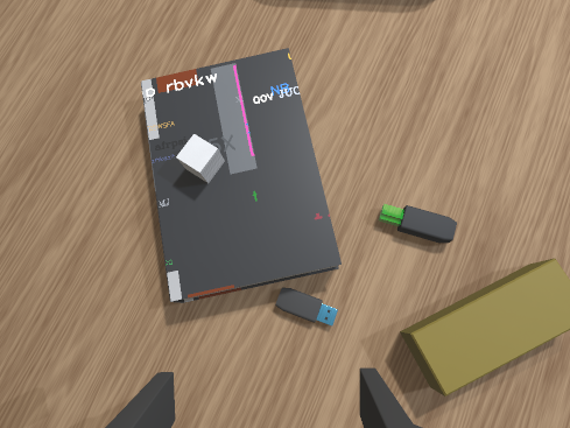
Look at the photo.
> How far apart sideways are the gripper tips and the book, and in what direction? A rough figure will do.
left: 18 mm
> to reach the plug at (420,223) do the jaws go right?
yes
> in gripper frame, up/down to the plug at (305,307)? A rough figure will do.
up: 2 mm
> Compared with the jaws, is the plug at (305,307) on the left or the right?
right
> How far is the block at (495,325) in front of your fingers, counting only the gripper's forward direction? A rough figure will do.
approx. 87 mm
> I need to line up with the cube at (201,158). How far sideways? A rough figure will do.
left: 50 mm
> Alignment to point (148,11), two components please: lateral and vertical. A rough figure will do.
left: 118 mm and up: 247 mm
